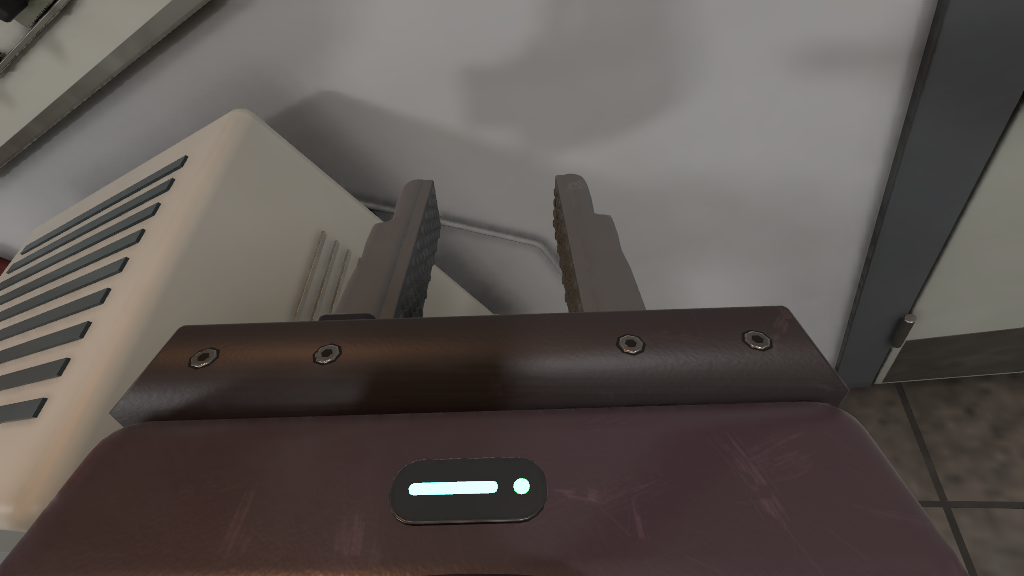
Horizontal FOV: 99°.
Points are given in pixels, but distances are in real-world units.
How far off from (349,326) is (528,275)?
52.4cm

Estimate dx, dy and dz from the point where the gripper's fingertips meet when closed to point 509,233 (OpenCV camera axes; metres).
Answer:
(0.003, -0.032, 0.354)

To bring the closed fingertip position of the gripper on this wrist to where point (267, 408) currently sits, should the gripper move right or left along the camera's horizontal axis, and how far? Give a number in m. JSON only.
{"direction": "left", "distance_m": 0.030}

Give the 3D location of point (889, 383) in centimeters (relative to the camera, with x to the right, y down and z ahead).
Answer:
(74.5, 18.8, 86.6)

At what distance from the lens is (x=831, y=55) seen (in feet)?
1.03

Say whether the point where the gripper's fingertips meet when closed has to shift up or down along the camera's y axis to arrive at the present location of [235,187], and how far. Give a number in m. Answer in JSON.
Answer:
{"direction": "up", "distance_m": 0.038}

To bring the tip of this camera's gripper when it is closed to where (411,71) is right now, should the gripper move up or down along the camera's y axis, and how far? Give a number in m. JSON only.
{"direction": "up", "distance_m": 0.138}

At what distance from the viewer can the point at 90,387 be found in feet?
0.72

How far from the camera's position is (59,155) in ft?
1.46

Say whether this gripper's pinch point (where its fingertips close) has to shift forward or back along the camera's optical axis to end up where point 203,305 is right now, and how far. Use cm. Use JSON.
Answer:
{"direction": "forward", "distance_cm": 10.8}

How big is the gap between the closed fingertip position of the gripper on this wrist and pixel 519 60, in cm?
22.1

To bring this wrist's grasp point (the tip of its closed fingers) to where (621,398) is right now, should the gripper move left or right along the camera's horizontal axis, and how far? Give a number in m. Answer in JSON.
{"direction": "right", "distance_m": 0.022}

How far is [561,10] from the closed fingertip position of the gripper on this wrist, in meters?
0.21

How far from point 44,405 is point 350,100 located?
28.2 centimetres

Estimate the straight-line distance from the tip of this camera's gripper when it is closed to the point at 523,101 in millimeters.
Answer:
236

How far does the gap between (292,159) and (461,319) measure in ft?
1.10

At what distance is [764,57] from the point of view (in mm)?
319

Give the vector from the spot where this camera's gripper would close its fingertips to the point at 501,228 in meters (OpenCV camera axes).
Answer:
(-0.006, -0.038, 0.351)

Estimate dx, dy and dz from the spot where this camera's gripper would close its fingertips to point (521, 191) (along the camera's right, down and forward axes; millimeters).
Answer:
(16, -69, 295)

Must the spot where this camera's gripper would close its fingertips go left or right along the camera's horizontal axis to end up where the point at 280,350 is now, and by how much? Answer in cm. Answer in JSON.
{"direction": "left", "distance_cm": 3.3}
